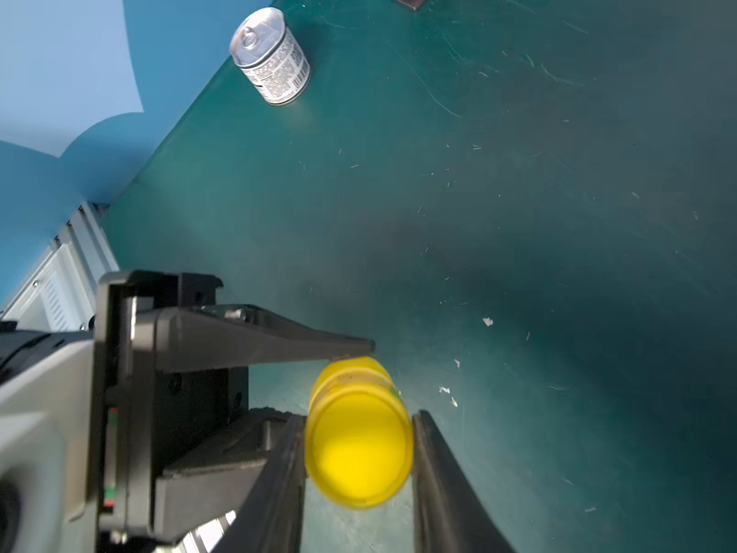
1. Is the spot at (x=491, y=383) in excess of 50 cm from the lens? True or false?
false
2. Is the spot at (x=139, y=143) in excess of 90 cm from the lens? True or false?
false
3. Is the spot at (x=587, y=103) in excess of 40 cm from the lens? True or false?
false
4. Is the spot at (x=138, y=76) in excess of 18 cm from the lens? True or false?
true
